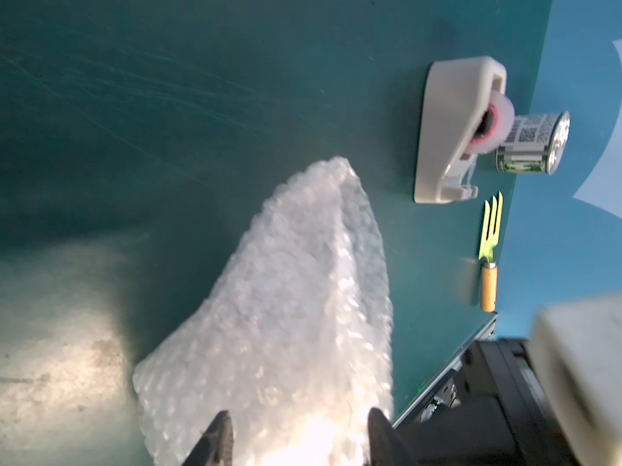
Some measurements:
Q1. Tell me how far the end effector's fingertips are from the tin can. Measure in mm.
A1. 448

